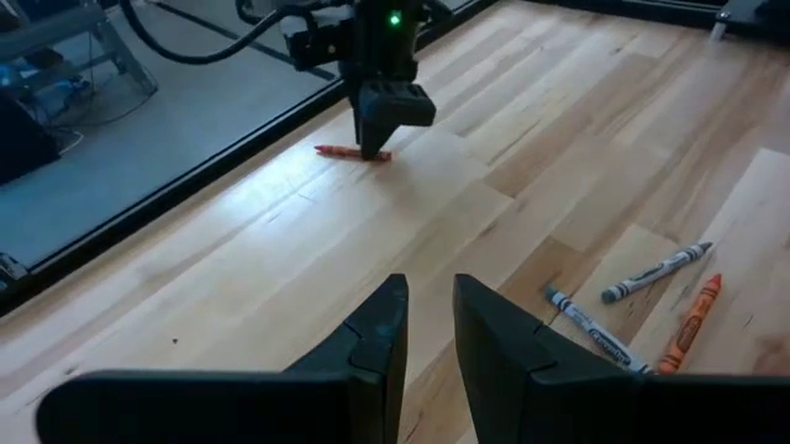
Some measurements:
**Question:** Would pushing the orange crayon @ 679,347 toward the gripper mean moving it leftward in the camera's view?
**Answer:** yes

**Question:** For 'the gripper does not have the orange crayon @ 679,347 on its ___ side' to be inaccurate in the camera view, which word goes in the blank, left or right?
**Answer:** right

